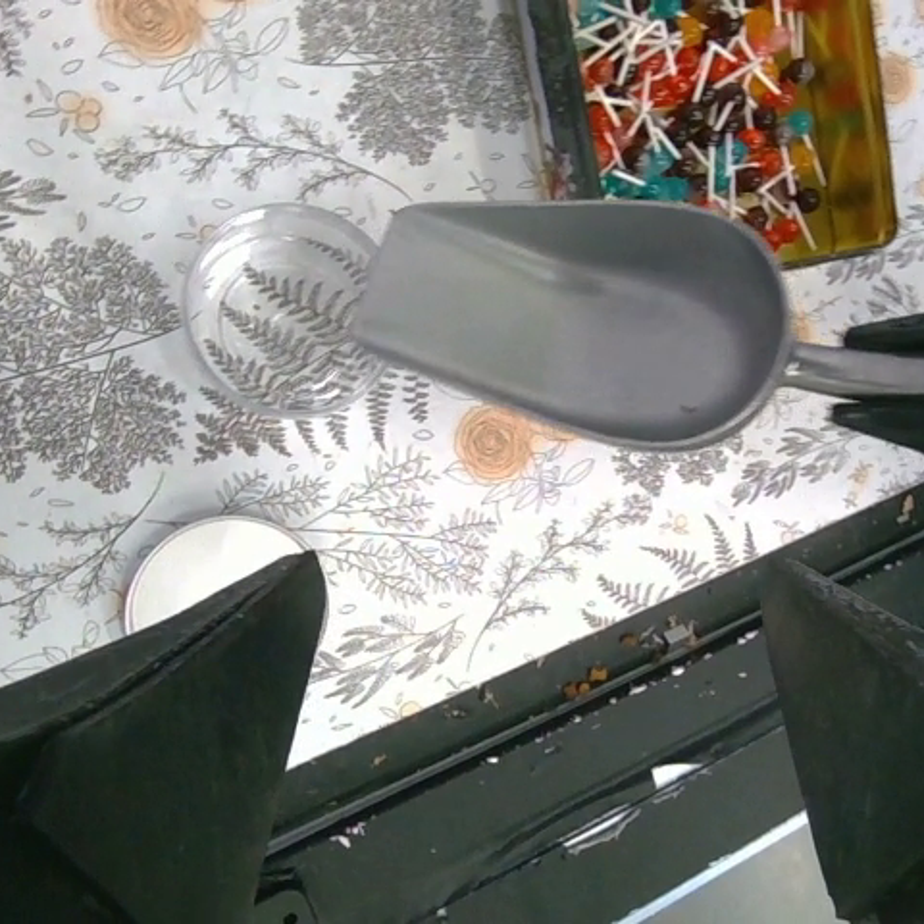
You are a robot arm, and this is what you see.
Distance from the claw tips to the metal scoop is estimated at 15.1cm.
